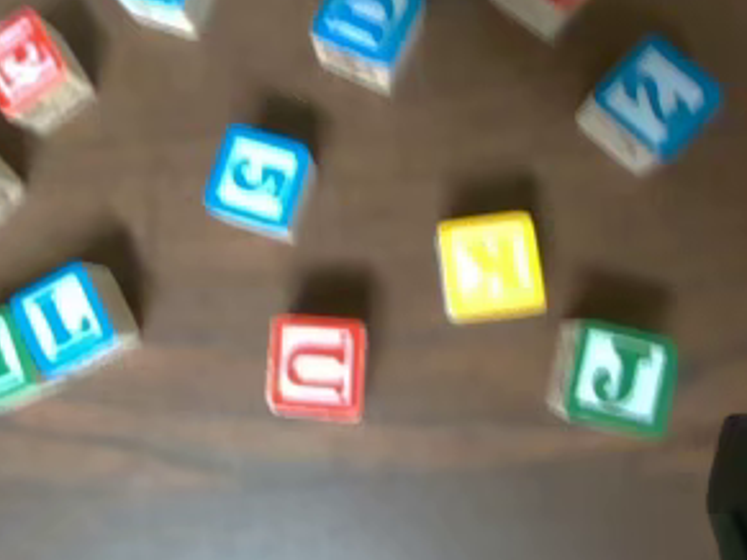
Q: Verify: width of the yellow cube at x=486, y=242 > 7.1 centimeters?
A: Nope
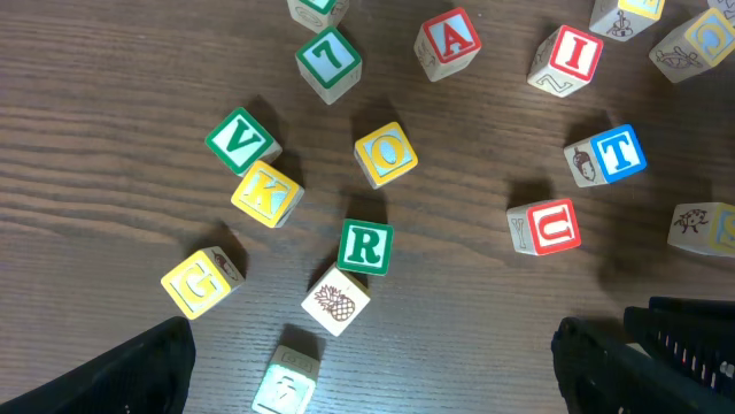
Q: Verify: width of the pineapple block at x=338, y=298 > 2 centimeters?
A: Yep
